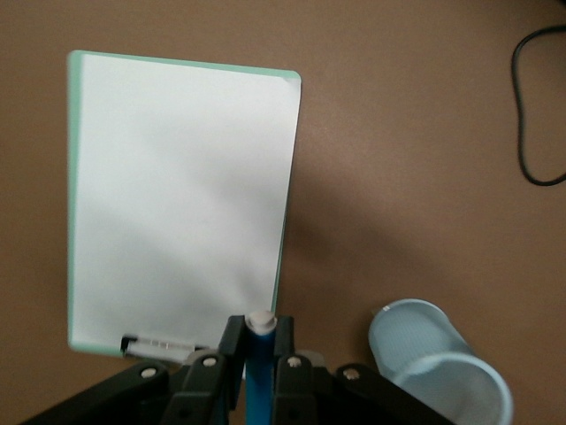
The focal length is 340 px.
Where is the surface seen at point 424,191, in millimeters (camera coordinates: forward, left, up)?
(319, -131, 21)

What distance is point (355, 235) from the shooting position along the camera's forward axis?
331 millimetres

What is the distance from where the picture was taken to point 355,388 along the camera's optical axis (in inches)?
4.03

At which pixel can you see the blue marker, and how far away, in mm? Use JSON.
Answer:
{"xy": [257, 381], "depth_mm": 158}

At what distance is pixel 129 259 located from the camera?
1.150 ft

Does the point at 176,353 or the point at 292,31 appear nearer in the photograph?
the point at 292,31

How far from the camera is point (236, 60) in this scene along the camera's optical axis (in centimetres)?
31.4

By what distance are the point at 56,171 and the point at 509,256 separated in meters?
0.454

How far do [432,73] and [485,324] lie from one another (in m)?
0.246

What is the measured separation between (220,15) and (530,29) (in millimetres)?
270

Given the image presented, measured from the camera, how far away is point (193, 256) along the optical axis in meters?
0.345

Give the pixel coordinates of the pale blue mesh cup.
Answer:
(437, 359)

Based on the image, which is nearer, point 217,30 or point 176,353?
point 217,30

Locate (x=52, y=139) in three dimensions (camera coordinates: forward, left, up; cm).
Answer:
(33.9, 23.2, 7.4)

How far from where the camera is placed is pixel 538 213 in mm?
314

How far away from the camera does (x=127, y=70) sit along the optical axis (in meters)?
0.321

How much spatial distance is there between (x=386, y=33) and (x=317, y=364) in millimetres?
286

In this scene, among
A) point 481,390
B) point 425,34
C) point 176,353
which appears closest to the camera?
point 481,390

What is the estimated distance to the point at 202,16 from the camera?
0.310 metres
